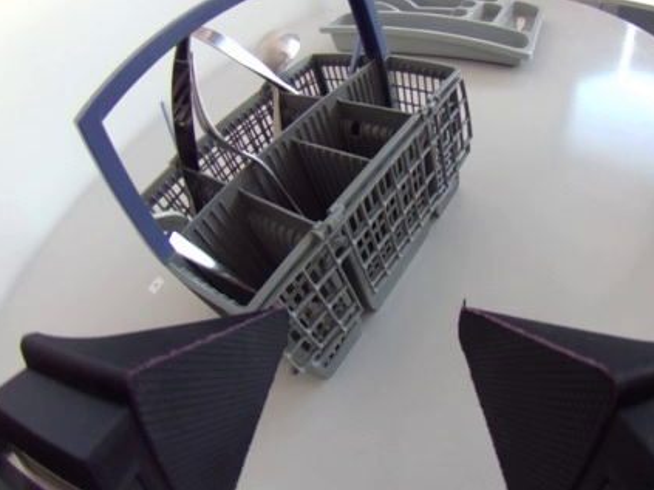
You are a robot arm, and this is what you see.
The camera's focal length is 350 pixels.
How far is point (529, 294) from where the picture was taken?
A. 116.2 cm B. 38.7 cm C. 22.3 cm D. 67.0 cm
C

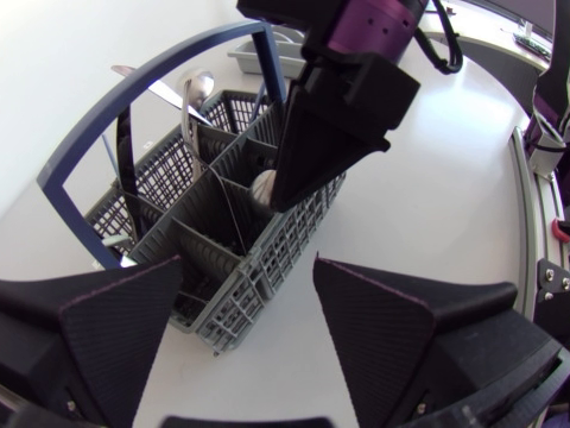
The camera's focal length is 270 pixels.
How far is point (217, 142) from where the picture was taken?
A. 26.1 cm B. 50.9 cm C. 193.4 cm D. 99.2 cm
A

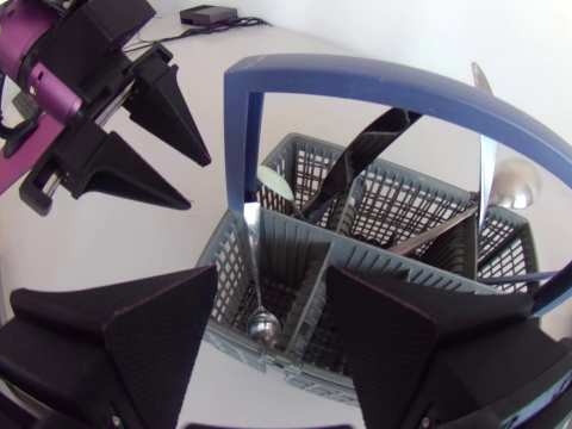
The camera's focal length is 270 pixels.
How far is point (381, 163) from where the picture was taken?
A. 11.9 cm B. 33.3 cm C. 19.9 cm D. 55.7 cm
C

